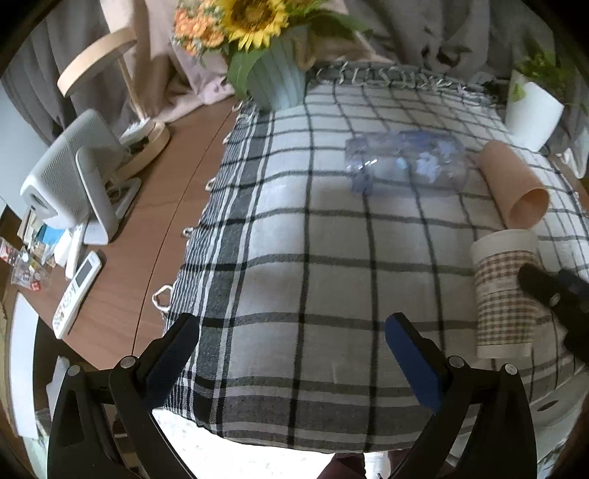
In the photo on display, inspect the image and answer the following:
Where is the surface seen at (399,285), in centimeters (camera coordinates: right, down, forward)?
(9.2, 3.0, 17.6)

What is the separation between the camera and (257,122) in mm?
347

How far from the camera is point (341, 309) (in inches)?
6.91

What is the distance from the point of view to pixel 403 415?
122 millimetres

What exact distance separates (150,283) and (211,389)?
5.63 inches

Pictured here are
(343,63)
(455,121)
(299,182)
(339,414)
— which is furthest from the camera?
(343,63)

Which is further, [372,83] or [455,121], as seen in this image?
[372,83]

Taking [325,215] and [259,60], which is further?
[259,60]

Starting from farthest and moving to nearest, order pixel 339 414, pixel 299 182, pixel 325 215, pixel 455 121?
1. pixel 455 121
2. pixel 299 182
3. pixel 325 215
4. pixel 339 414

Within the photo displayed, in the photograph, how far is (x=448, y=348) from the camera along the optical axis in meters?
0.14

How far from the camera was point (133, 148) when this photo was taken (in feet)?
1.14

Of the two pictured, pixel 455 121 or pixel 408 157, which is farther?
pixel 455 121

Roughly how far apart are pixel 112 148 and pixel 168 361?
34.6 centimetres

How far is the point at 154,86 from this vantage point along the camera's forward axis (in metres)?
0.40

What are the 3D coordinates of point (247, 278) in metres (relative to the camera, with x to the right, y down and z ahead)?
(-0.040, 0.026, 0.204)

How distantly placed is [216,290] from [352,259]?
5.03 inches

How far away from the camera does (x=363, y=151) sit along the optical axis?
0.592 feet

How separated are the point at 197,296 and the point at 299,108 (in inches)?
13.84

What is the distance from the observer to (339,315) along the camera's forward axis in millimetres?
173

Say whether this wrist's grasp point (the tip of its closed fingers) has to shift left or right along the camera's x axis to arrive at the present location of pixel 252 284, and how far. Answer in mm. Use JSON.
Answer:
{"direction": "left", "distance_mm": 35}

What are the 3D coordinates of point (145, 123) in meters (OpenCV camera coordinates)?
(-0.327, -0.285, 0.371)

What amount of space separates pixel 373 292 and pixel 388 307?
0.059 feet

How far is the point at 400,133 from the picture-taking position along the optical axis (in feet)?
0.58

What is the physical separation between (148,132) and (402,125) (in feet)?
1.63

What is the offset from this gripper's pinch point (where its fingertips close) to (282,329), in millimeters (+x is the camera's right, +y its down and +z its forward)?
(-7, 30, 45)

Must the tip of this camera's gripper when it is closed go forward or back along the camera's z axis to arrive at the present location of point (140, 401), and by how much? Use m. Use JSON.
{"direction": "back", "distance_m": 0.086}

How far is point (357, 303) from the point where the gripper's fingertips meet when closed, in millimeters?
70
